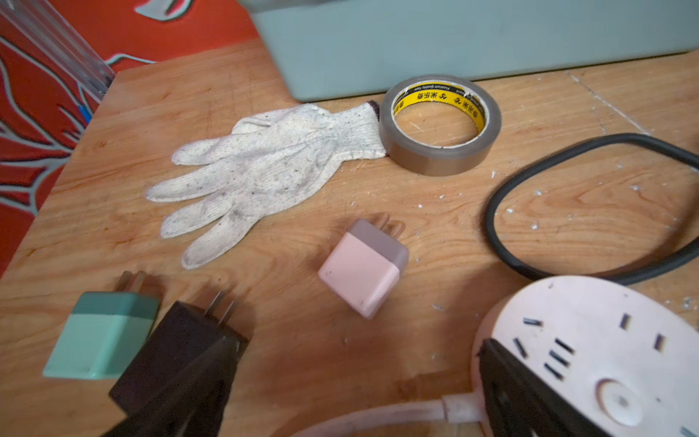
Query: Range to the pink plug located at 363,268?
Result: The depth is 0.145 m.
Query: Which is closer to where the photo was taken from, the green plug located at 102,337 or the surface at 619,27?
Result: The green plug located at 102,337, by the look of it.
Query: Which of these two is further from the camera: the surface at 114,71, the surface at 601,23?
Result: The surface at 114,71.
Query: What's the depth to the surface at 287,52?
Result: The depth is 0.205 m.
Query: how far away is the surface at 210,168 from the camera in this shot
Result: Somewhere near 0.225 m.
